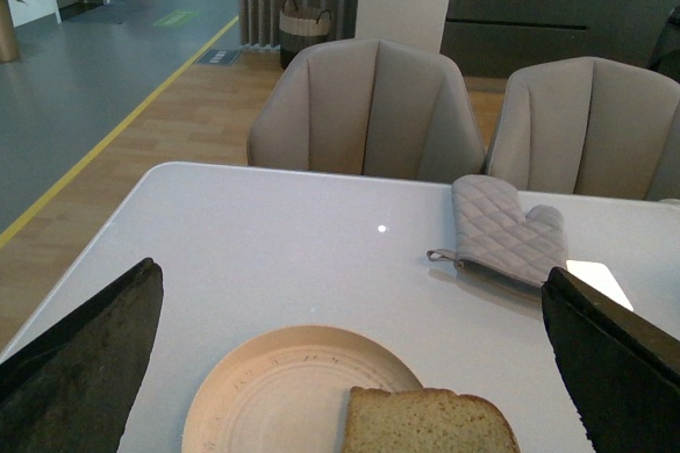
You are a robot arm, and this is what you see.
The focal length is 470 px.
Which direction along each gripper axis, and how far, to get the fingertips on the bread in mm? 91 right, 301 down, 158 forward
